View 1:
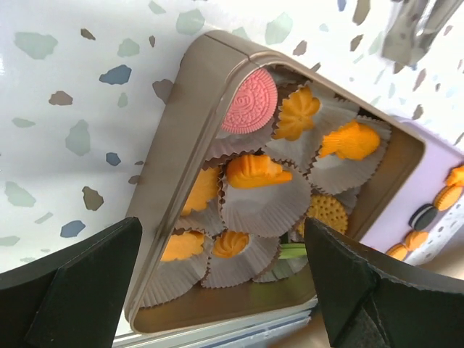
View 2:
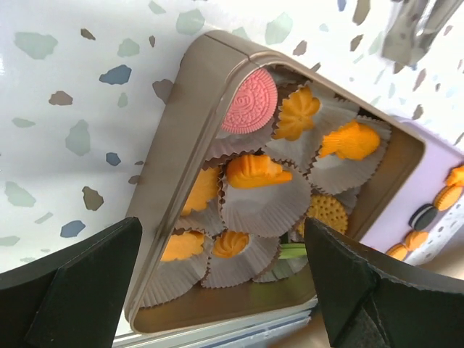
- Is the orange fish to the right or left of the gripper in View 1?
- Right
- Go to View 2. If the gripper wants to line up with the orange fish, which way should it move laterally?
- Right
